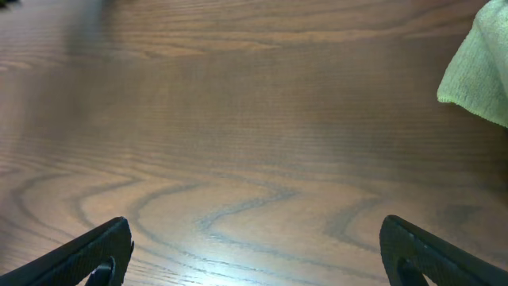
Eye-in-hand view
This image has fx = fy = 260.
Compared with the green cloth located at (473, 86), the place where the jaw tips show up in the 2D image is lower.
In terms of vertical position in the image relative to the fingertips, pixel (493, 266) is further down.
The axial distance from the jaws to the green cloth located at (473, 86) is 0.168 m.
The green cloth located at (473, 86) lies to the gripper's right.
